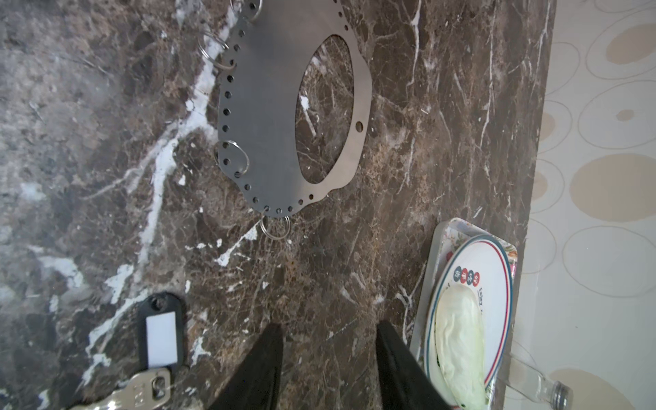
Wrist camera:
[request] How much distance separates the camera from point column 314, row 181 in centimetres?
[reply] 18.3
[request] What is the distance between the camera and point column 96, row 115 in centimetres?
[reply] 11.6
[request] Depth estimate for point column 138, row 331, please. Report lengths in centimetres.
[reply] 12.8
